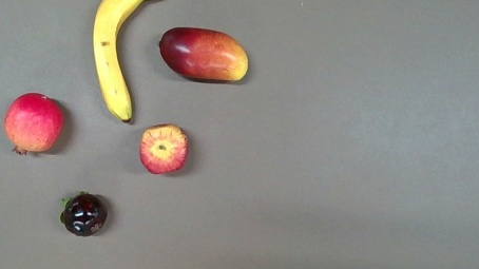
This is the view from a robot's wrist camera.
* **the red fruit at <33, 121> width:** 7.7 centimetres
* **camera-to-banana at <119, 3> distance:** 54.6 centimetres
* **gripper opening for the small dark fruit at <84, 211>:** 6.2 centimetres
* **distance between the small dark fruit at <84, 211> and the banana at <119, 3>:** 28.5 centimetres
